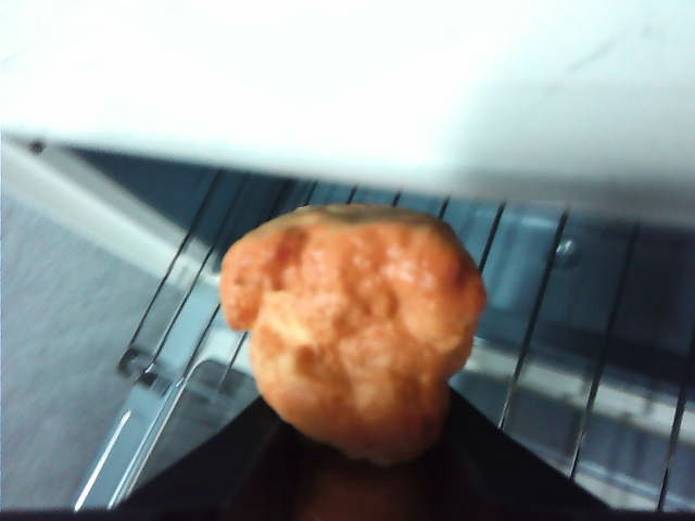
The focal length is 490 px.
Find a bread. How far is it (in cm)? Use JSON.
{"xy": [354, 320], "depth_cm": 7.9}
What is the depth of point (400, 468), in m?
0.086
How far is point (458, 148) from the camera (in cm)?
7.4
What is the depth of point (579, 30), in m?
0.064
